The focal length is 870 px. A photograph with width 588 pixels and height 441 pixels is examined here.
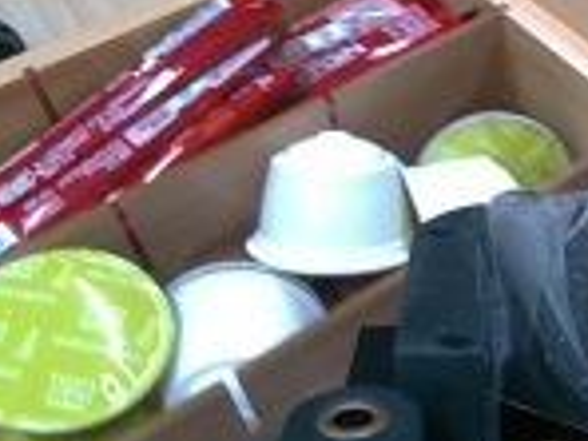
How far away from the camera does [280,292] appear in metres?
0.250

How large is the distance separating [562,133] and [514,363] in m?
0.206

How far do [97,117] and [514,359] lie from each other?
0.758ft

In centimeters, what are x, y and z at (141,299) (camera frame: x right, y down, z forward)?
(-3.9, 2.1, 24.4)

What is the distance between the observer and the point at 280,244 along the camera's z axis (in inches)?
10.01

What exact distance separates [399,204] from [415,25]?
0.271ft

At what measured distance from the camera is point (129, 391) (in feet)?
0.752

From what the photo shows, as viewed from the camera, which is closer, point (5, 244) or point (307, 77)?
point (5, 244)

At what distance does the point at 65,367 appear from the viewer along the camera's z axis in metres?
0.231

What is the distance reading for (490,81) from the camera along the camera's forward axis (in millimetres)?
295

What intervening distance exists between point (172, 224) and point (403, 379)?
199 millimetres

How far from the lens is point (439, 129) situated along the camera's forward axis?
29.7 centimetres

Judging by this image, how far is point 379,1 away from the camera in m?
0.323

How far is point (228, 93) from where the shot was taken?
287 mm

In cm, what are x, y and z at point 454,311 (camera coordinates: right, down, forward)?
(1.5, 0.9, 8.1)

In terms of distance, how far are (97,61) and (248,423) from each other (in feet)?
0.470

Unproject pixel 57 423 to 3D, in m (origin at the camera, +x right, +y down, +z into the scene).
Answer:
(-0.054, 0.048, 0.223)

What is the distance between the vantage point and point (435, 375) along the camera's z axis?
0.247 feet

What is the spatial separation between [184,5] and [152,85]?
0.110 ft
